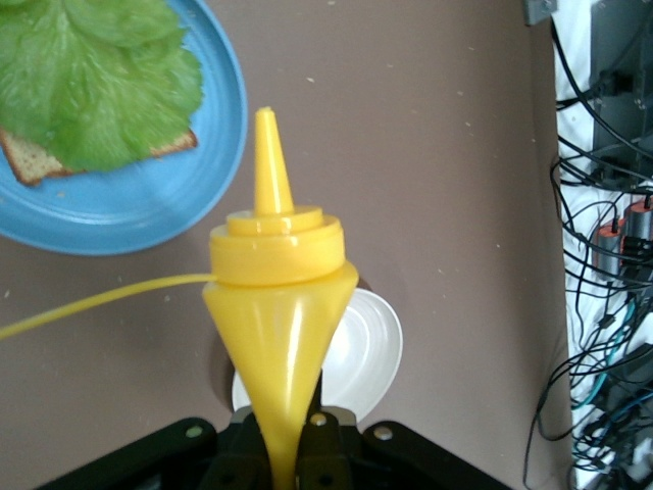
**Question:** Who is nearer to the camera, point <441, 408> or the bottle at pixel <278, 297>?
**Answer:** Checking point <441, 408> against the bottle at pixel <278, 297>, the one with less depth is the bottle at pixel <278, 297>.

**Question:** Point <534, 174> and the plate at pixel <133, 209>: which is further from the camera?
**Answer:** Between point <534, 174> and the plate at pixel <133, 209>, the greater distance from the camera belongs to point <534, 174>.

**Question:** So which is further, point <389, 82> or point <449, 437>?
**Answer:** Given point <389, 82> and point <449, 437>, the farther one from the lens is point <449, 437>.

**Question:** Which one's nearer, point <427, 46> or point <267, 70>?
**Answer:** Of point <427, 46> and point <267, 70>, the shallower in depth is point <267, 70>.

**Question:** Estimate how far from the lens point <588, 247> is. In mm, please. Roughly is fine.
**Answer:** The distance between the camera and point <588, 247> comes out to 621 millimetres.

